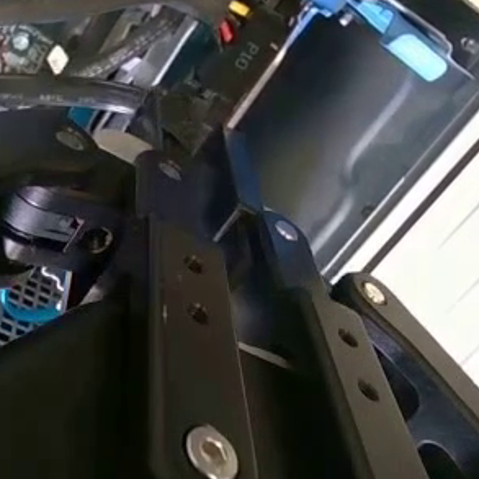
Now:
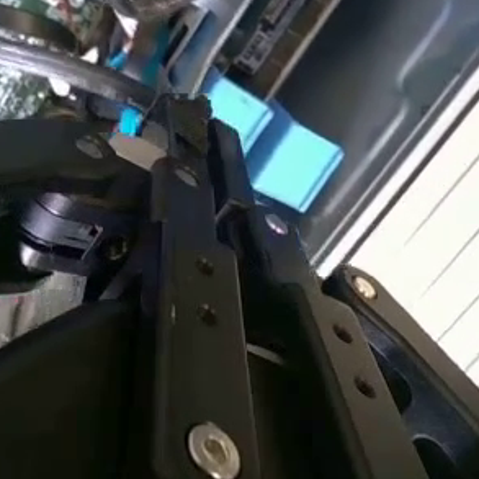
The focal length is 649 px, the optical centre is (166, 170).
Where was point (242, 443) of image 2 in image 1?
on the gripper
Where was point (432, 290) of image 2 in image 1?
hidden
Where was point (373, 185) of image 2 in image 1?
hidden
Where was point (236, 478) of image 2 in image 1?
on the gripper
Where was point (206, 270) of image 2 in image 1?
on the gripper
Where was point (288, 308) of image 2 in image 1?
on the gripper
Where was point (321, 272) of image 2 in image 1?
hidden
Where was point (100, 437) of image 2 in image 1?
on the gripper
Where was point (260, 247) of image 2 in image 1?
on the gripper
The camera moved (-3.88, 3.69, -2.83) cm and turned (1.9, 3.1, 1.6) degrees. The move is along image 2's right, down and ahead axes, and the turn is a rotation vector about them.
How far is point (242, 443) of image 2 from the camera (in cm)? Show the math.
Same point in image 1: it moves with the camera, so can't triangulate
Estimated depth ≈ 6.6 cm
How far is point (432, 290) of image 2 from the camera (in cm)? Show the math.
Same point in image 1: hidden, so can't triangulate
Estimated depth ≈ 44.2 cm
